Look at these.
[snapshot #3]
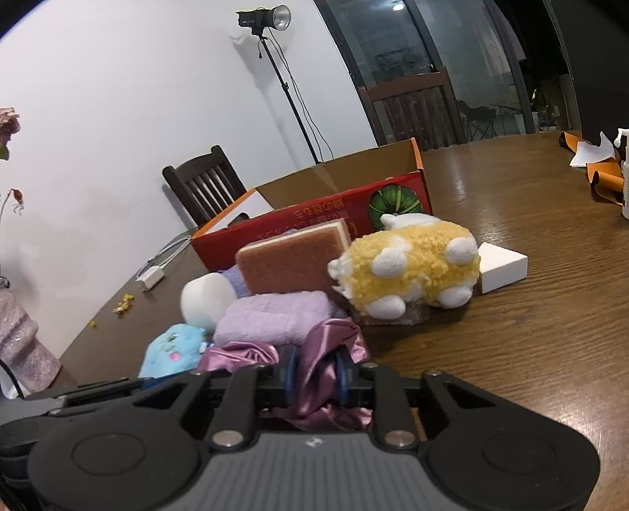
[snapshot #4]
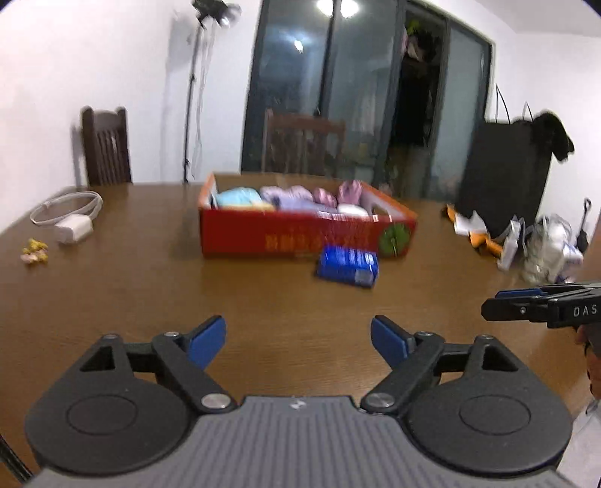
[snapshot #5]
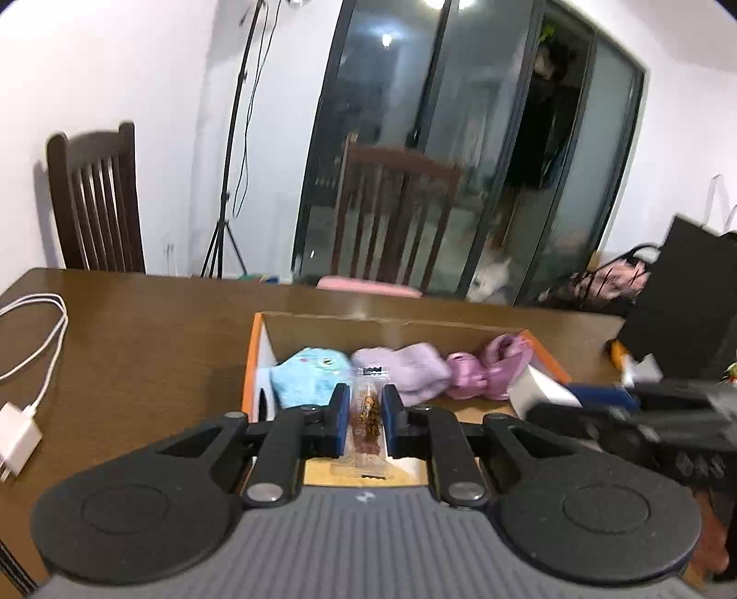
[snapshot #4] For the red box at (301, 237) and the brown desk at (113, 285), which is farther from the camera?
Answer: the red box
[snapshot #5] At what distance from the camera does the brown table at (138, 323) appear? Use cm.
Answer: roughly 36.9 centimetres
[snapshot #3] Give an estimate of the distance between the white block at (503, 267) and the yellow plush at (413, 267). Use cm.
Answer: roughly 7.9 centimetres
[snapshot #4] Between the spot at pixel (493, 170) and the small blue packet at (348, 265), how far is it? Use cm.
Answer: roughly 59.6 centimetres
